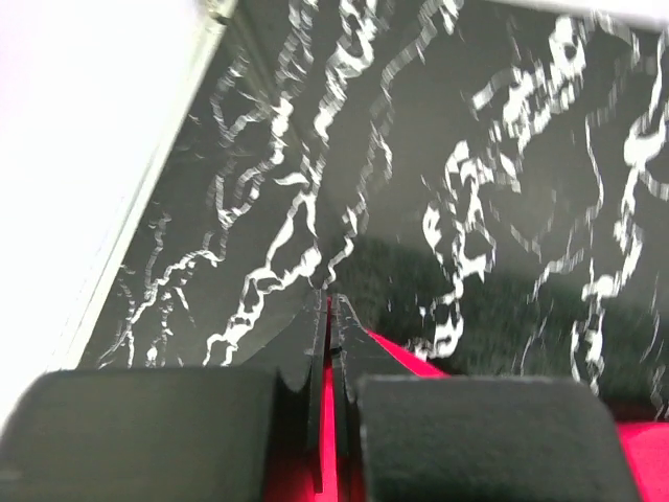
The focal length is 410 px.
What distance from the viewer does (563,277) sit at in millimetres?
265

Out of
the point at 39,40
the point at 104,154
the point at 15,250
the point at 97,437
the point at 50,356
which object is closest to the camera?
the point at 97,437

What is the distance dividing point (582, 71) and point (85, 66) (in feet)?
1.18

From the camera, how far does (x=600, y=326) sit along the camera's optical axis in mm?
256

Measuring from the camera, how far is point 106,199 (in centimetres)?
33.0

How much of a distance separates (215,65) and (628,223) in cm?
33.3

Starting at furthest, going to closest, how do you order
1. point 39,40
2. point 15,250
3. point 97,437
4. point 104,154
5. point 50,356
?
1. point 104,154
2. point 50,356
3. point 15,250
4. point 39,40
5. point 97,437

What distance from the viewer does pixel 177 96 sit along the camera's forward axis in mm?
338

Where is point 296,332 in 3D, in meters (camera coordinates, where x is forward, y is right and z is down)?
(0.107, -0.010, 0.020)

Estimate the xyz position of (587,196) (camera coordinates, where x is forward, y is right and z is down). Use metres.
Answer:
(0.274, 0.171, -0.040)

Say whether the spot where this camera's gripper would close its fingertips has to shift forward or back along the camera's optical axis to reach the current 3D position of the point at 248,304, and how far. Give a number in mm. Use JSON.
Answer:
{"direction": "forward", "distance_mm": 141}

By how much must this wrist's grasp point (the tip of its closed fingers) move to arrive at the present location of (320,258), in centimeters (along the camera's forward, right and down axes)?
(14.1, -0.9, -1.6)

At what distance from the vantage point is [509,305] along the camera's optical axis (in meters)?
0.27

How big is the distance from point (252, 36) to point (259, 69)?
1.34 inches

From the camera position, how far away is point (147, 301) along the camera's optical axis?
0.30 metres

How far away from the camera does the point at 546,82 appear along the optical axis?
0.30 metres

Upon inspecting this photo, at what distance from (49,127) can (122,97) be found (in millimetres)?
69

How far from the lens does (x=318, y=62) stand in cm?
32.5

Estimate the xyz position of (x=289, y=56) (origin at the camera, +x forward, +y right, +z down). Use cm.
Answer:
(33.0, -3.8, -16.1)

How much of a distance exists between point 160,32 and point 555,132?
328 millimetres

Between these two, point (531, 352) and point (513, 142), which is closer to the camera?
point (531, 352)

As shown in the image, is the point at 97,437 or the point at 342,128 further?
the point at 342,128

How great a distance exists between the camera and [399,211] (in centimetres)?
29.0

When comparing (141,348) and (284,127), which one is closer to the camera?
(141,348)

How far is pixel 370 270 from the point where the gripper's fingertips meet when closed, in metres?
0.14

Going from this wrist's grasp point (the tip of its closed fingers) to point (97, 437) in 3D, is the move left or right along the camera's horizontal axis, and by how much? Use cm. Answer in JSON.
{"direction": "left", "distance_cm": 1.6}

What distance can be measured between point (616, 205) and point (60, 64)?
38.7 centimetres
